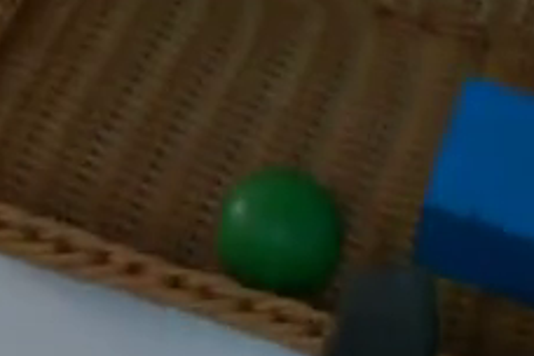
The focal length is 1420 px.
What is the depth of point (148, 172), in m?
0.524
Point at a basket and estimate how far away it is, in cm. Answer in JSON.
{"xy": [144, 3], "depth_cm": 56.9}
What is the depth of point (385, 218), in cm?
51.3
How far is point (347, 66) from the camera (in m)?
0.553
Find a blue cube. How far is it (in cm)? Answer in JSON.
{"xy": [518, 155], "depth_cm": 47.1}
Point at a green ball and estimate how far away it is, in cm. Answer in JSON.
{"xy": [279, 223], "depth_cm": 47.3}
